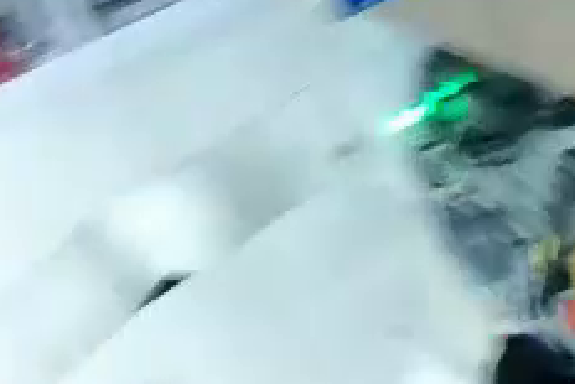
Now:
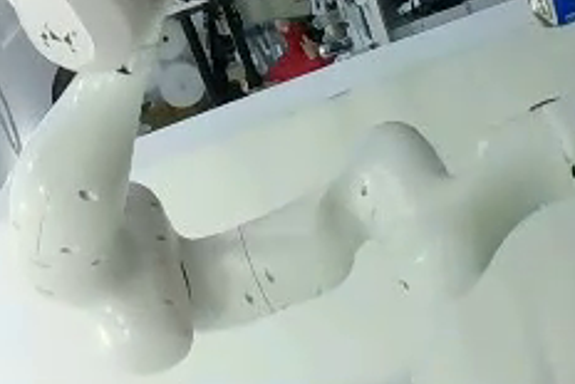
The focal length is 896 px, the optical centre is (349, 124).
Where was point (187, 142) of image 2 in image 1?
out of view
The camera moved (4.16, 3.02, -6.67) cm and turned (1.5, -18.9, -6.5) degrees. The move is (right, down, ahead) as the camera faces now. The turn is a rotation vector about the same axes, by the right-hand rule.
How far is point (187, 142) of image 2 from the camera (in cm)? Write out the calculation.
Match in image 1: out of view, so can't triangulate
Depth ≈ 196.9 cm
